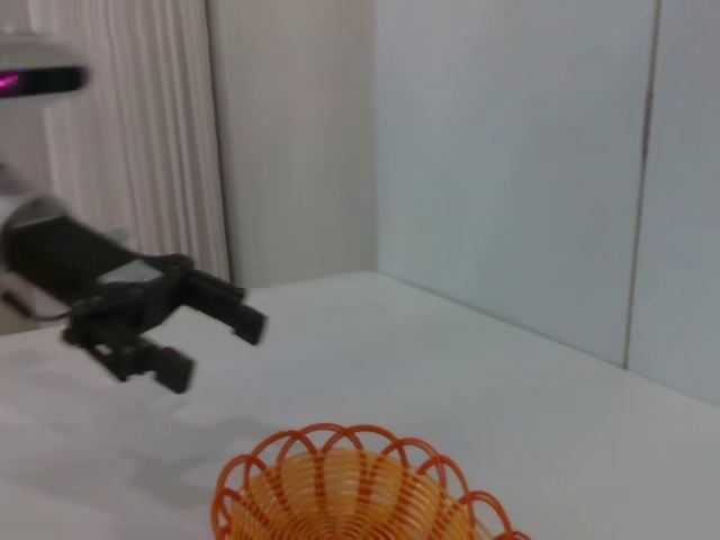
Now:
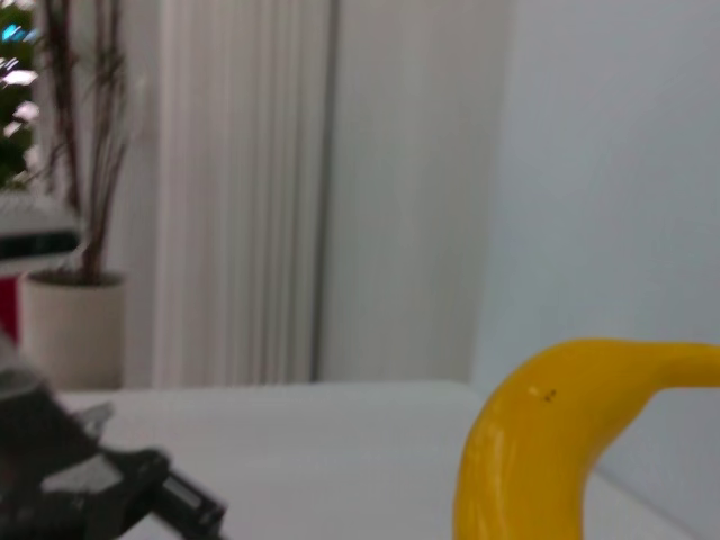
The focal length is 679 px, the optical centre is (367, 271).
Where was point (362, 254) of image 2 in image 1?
[263, 180]
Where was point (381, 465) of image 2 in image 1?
[308, 340]
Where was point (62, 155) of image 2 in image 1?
out of view
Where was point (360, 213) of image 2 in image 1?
[254, 140]
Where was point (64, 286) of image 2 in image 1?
out of view
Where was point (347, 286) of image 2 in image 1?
[253, 215]
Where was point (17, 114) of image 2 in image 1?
out of view
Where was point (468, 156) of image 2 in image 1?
[347, 64]
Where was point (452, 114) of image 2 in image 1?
[325, 25]
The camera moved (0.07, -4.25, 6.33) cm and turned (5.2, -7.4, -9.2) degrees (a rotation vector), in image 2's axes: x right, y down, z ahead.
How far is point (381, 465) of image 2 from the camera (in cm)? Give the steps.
Match in image 1: (308, 340)
Lens distortion: small
With the camera's turn undone = (308, 340) rotated by (-5.2, 7.4, 9.2) degrees = (380, 399)
Shift in y = 399 − 465 = -66 px
Pixels from centre = 399 − 271 = 128 px
Depth = (focal length × move down − pixels from centre × move ahead) ÷ shift = (679 × (-4.25) − 128 × 6.33) ÷ (-66) = (-2885.75 − 810.24) ÷ (-66) = -3695.99 ÷ (-66) = 56.0 cm
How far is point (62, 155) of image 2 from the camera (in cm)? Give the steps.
Match in image 1: out of view, so can't triangulate
Depth ≈ 189.6 cm
